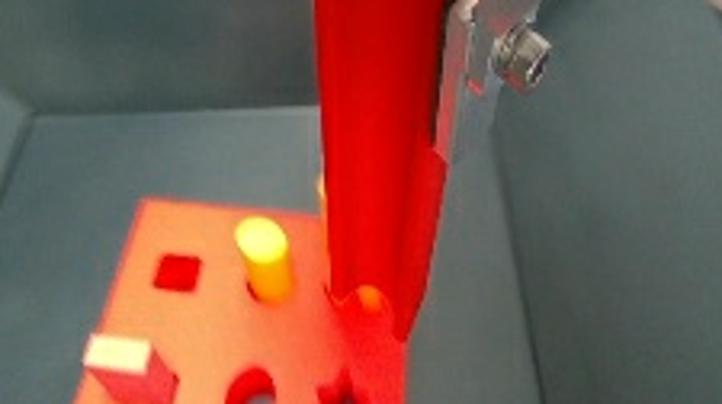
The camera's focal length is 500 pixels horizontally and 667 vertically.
the yellow cylinder @ (264,245) breadth (inches): 1.3
the yellow cylinder @ (264,245) distance from viewpoint (inches): 13.9
